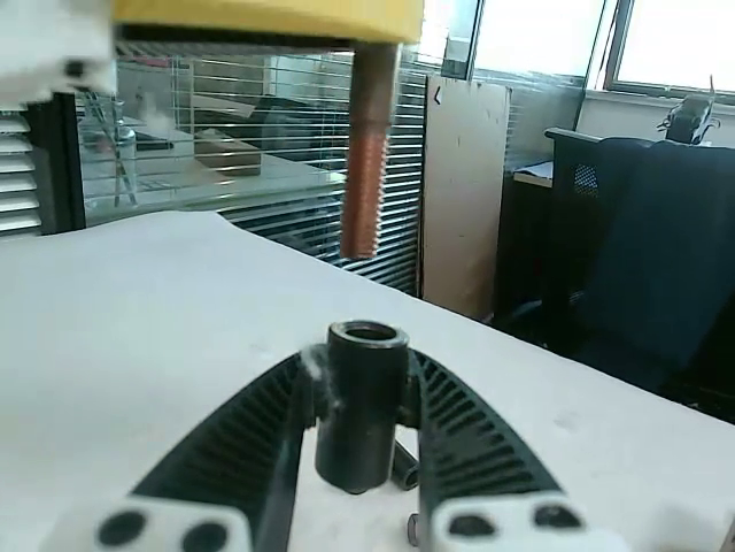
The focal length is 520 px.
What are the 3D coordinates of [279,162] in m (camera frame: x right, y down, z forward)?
(-0.190, -0.217, 0.991)

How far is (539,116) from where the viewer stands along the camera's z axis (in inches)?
68.09

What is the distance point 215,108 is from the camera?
857 millimetres

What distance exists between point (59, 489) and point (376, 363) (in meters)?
0.255

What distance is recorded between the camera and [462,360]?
17.67 inches

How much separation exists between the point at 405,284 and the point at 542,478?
48.99 inches

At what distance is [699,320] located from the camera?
0.447 m

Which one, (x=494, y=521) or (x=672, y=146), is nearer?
(x=494, y=521)

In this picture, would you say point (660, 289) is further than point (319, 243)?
No

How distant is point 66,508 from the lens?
0.881 feet

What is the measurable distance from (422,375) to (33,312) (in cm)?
45.5

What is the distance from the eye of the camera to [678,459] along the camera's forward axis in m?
0.353

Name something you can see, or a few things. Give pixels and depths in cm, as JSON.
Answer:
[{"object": "sleeve", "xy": [362, 407], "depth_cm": 12.0}]

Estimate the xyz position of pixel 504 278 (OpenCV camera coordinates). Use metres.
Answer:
(0.400, 0.007, 1.646)

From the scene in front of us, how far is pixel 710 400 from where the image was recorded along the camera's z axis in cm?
57.2

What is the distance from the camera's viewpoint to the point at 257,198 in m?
0.962

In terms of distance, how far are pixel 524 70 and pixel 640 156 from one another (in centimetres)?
125.0

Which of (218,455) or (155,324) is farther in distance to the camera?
(155,324)
